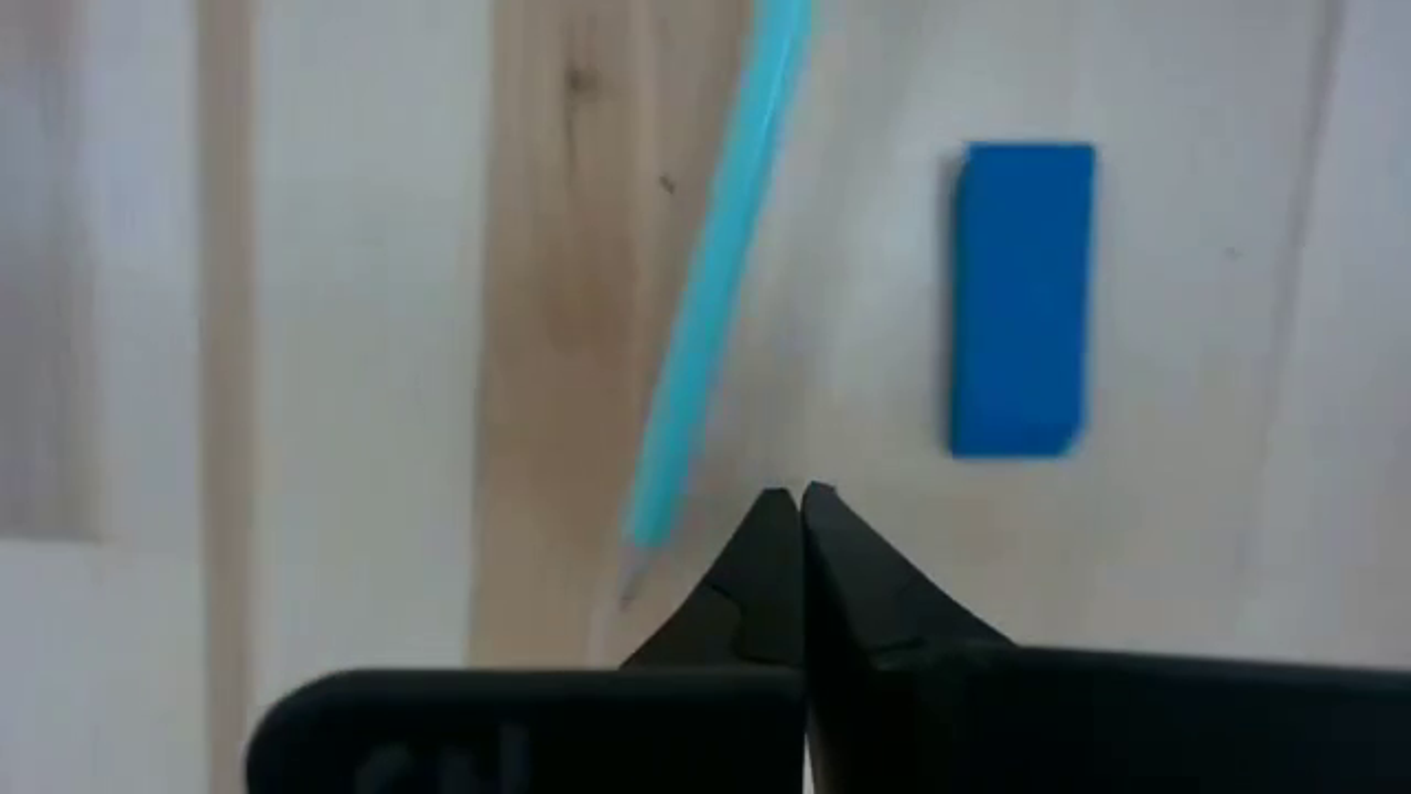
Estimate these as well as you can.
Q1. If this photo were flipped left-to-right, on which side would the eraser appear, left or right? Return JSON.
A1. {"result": "left"}

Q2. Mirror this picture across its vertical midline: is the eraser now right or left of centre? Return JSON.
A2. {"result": "left"}

